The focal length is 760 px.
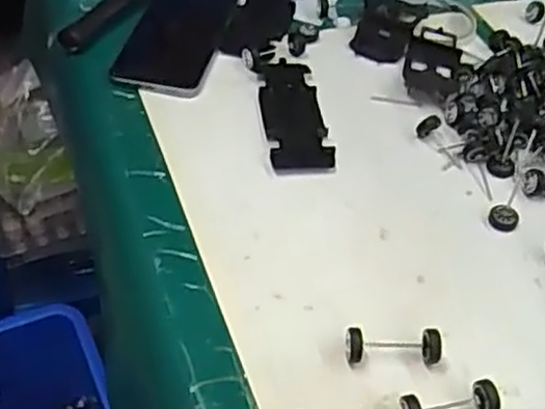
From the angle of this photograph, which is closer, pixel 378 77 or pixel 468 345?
pixel 468 345

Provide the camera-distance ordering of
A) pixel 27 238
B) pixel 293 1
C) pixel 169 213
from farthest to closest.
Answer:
1. pixel 27 238
2. pixel 293 1
3. pixel 169 213

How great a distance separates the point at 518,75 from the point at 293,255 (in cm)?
27.1

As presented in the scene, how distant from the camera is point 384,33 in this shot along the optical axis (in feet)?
2.20

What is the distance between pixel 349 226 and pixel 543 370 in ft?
0.50

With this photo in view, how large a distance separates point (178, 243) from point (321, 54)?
0.827 feet

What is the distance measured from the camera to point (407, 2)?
2.348 feet

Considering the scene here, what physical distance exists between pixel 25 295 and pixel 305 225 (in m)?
0.74

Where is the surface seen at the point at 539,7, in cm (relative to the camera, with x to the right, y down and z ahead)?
(26.1, -19.2, 73.7)

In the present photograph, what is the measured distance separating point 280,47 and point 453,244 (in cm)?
24.4

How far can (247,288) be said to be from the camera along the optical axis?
1.533 feet

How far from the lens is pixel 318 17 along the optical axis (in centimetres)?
70.4

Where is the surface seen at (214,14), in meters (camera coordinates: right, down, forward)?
(-0.053, -0.173, 0.688)

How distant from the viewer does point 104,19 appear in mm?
656

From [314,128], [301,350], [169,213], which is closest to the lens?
[301,350]

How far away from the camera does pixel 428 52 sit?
661 millimetres

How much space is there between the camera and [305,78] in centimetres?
62.0

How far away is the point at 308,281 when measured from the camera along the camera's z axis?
1.582 ft

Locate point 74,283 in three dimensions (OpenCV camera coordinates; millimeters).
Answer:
(-297, 119, 1136)

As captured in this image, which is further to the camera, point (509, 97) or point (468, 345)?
point (509, 97)

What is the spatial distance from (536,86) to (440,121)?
0.10 meters

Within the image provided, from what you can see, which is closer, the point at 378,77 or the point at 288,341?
the point at 288,341

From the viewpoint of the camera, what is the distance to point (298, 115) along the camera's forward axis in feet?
1.93
